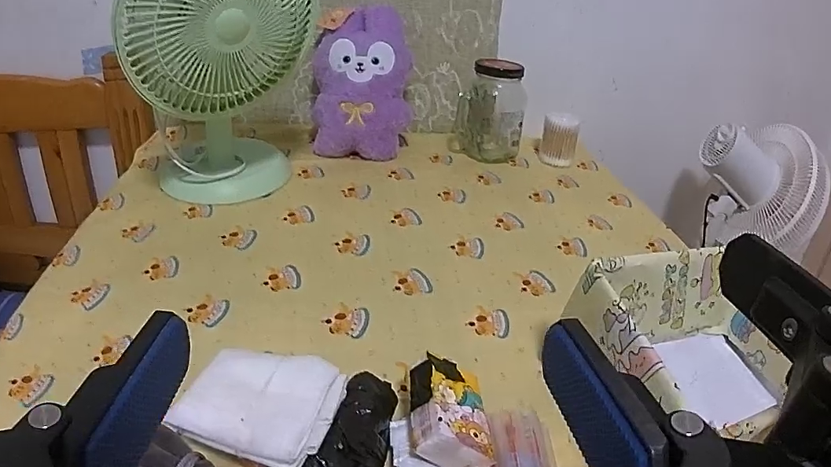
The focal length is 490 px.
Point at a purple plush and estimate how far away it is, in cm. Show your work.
Pixel: (361, 65)
Edges: (317, 82), (405, 83)
Apparent size = √((405 - 317)² + (83 - 82)²) = 88 px
Physical size ≈ 12.2 cm
Depth = focal length · physical size / apparent size = 490 · 12.2 / 88 = 67.9 cm
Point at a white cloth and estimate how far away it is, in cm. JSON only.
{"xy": [256, 406], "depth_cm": 23.9}
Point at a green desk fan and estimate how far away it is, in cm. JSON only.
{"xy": [212, 19], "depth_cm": 41.6}
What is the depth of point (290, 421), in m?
0.231
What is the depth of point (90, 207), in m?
0.773
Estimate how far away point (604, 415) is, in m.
0.075
